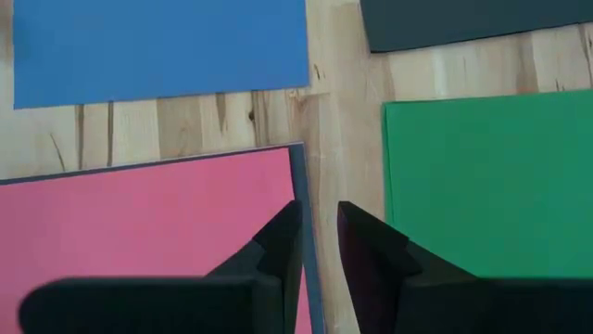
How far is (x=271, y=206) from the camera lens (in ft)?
0.90

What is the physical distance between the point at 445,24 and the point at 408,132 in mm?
104

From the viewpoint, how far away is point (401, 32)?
0.894 ft

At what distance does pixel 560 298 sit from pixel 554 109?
11.87 inches

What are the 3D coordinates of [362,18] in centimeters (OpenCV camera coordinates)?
(6.3, -13.8, 27.7)

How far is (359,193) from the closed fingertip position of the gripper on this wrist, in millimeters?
167

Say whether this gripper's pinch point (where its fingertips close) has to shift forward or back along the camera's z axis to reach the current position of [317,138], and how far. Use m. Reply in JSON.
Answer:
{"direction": "forward", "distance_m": 0.166}

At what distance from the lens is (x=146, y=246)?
0.921 ft

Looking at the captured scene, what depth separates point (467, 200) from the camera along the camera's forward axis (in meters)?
0.26

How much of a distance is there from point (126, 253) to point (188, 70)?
18.5 centimetres

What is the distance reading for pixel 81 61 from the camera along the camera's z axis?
300 mm

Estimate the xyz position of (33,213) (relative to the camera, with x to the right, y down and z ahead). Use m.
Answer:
(-0.257, 0.046, 0.292)

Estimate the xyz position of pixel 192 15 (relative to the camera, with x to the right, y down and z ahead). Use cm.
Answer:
(-10.1, -14.9, 29.2)

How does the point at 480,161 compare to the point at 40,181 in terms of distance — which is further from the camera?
the point at 40,181

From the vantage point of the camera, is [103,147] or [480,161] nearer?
[480,161]

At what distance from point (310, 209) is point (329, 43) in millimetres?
155

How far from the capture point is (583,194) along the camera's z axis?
0.25 metres

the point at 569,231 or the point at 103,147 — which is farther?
the point at 103,147

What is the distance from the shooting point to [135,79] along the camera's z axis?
29.4cm

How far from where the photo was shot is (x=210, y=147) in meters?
0.28

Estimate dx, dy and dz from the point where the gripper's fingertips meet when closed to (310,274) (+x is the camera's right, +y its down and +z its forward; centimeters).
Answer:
(0.4, 7.8, 16.0)

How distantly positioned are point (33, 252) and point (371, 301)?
1.154ft

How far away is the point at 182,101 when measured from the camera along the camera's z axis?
11.36 inches

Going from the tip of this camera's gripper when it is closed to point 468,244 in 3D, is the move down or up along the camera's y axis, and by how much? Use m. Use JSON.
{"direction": "down", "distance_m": 0.048}

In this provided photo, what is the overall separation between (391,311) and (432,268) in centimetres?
1.3
